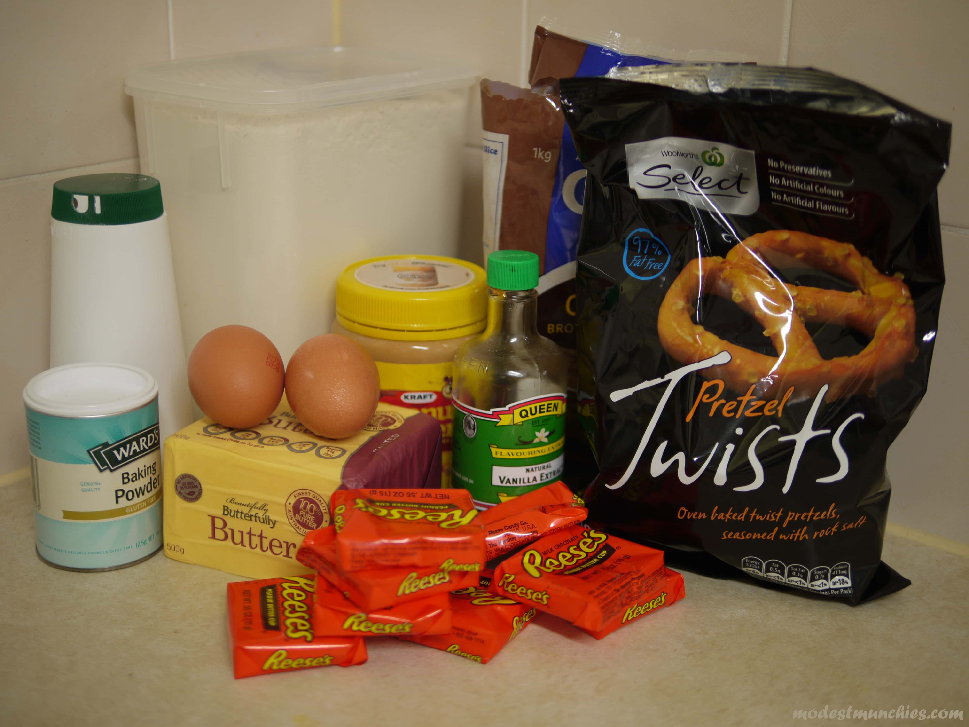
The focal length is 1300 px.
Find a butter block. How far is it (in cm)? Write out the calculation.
Pixel: (281, 484)
Opposite edges: (165, 519), (440, 435)
Size in pixels = sqrt((440 - 165)^2 + (519 - 435)^2) = 288 px
Actual size ≈ 13.7 cm
Depth = focal length * actual size / size in pixels = 1300 * 13.7 / 288 = 61.8 cm
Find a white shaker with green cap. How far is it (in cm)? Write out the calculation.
Pixel: (116, 284)
Opposite edges: (87, 176), (163, 439)
Size in pixels = sqrt((163 - 87)^2 + (439 - 176)^2) = 274 px
Actual size ≈ 13.8 cm
Depth = focal length * actual size / size in pixels = 1300 * 13.8 / 274 = 65.5 cm
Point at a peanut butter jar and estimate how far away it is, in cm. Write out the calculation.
Pixel: (414, 327)
Opposite edges: (394, 255), (449, 486)
Size in pixels = sqrt((449 - 394)^2 + (486 - 255)^2) = 237 px
Actual size ≈ 12.4 cm
Depth = focal length * actual size / size in pixels = 1300 * 12.4 / 237 = 68.0 cm
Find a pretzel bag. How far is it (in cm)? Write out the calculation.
Pixel: (754, 312)
Opposite edges: (742, 68), (766, 580)
Size in pixels = sqrt((766 - 742)^2 + (580 - 68)^2) = 513 px
Actual size ≈ 24.1 cm
Depth = focal length * actual size / size in pixels = 1300 * 24.1 / 513 = 61.1 cm
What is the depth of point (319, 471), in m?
0.60
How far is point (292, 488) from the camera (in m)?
0.60
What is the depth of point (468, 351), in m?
0.66
